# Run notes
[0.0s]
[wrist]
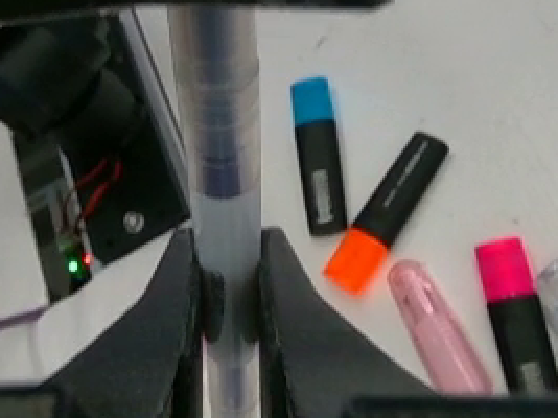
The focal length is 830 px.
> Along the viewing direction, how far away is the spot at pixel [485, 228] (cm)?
47.3
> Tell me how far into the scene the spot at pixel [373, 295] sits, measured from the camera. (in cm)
48.2
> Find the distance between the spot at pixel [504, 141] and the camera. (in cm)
48.7
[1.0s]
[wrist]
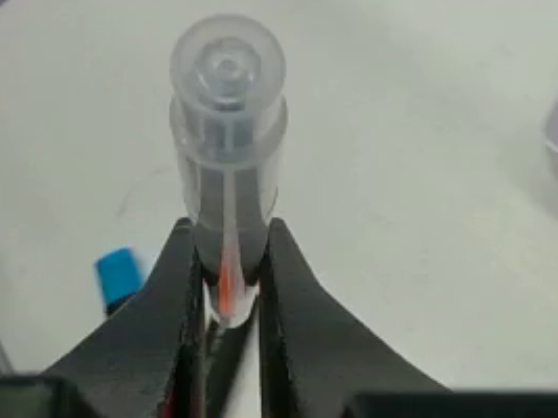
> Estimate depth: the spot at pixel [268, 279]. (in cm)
11.7
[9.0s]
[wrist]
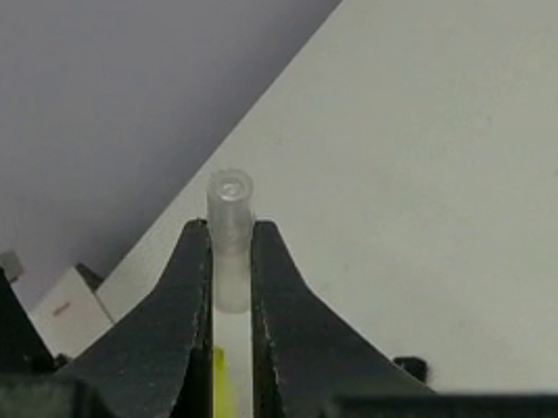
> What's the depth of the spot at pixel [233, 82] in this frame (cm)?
87.9
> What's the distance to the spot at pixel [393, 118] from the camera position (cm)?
69.0
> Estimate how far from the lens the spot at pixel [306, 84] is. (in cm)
80.8
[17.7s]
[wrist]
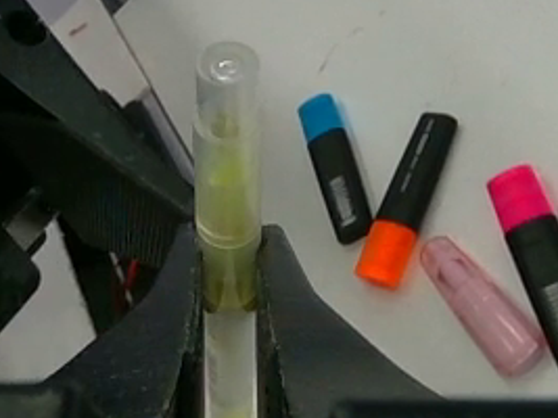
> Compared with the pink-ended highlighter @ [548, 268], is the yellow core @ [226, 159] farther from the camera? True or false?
false
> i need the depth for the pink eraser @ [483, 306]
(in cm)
41.0
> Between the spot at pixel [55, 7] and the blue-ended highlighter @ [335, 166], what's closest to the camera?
blue-ended highlighter @ [335, 166]
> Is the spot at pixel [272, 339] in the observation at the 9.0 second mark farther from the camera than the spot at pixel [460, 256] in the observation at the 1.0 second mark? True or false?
false
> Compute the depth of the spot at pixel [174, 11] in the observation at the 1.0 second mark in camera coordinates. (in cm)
59.1
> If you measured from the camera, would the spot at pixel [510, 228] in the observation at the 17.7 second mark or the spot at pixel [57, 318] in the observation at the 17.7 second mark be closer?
spot at pixel [510, 228] in the observation at the 17.7 second mark
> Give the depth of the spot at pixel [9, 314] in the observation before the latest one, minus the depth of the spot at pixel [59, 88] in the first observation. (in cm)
-23.2
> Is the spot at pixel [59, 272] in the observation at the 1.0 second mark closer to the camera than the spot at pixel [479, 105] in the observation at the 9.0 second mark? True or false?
true
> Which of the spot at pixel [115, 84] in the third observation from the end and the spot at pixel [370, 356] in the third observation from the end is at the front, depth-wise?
spot at pixel [370, 356] in the third observation from the end
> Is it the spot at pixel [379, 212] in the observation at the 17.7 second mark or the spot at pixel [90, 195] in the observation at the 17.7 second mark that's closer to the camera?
spot at pixel [90, 195] in the observation at the 17.7 second mark
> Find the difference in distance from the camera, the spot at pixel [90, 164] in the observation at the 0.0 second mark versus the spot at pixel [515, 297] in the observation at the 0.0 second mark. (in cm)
13.1
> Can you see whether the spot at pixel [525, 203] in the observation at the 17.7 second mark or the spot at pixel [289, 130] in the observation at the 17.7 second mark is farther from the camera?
spot at pixel [289, 130] in the observation at the 17.7 second mark
